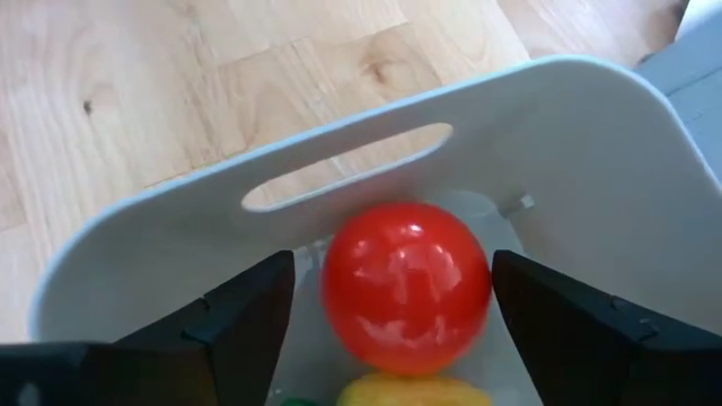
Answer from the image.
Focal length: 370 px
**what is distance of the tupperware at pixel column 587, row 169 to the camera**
approximately 0.107 m

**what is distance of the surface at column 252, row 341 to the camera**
approximately 0.077 m

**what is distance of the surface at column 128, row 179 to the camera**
approximately 0.155 m

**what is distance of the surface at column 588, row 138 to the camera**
approximately 0.099 m

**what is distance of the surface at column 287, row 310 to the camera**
approximately 0.099 m

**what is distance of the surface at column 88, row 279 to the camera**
approximately 0.075 m

